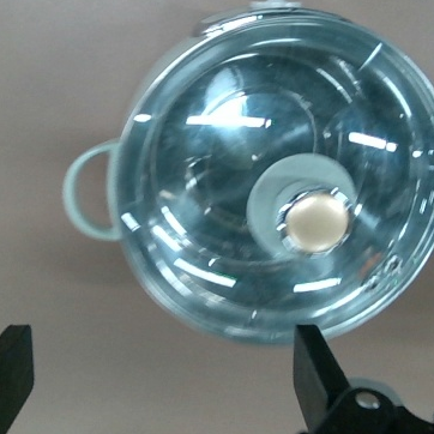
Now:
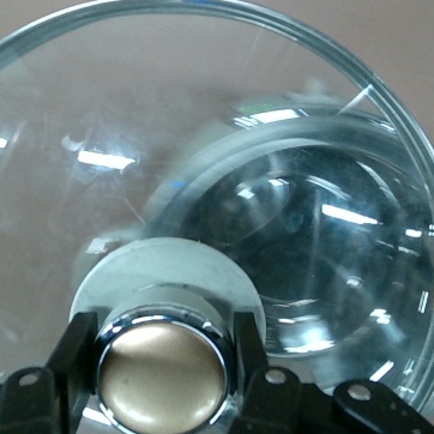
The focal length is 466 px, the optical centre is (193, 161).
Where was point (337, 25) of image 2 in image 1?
out of view
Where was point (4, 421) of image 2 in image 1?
on the gripper
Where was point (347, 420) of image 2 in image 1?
on the gripper
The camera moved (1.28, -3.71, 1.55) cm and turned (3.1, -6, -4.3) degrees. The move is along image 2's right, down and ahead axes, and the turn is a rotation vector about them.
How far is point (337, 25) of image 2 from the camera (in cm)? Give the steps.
In image 1: out of view, so can't triangulate
Depth: about 39.2 cm
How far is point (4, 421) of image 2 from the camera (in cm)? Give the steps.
In image 1: it moves with the camera, so can't triangulate
Depth: about 9.3 cm
